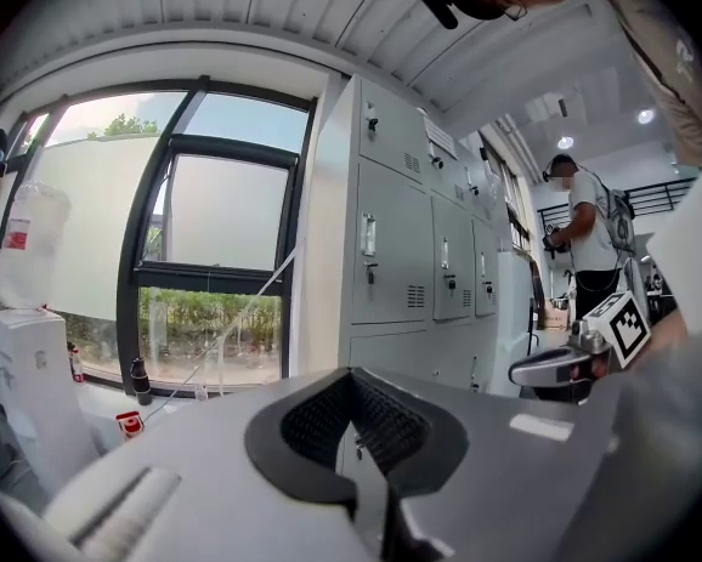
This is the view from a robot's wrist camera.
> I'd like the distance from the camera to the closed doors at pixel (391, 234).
approx. 18.6 inches
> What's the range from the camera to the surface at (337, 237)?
approx. 17.4 inches
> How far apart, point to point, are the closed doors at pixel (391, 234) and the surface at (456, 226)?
approx. 13.7 inches
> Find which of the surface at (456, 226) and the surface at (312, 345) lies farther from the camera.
the surface at (456, 226)
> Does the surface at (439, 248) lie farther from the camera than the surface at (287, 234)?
no
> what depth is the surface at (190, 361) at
approx. 31.4 inches
